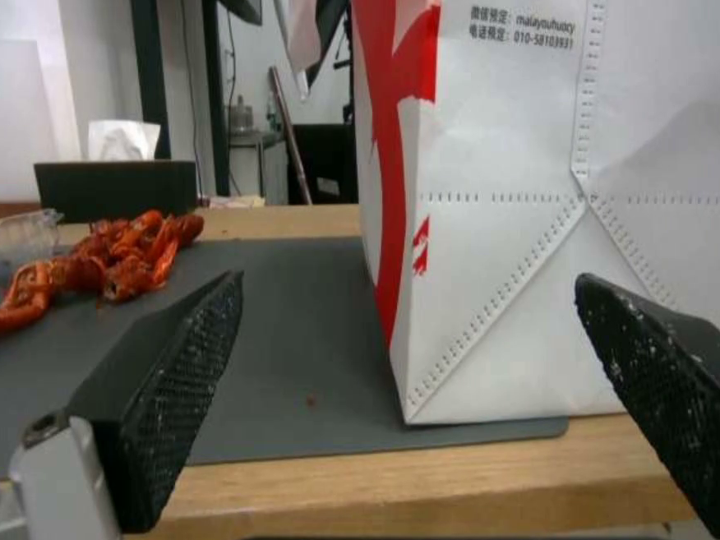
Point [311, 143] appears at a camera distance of 277 centimeters.
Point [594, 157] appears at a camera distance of 19 centimeters.
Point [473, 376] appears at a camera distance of 21 centimeters.
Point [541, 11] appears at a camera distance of 18 centimeters.
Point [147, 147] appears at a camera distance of 75 centimeters.
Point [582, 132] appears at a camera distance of 19 centimeters.
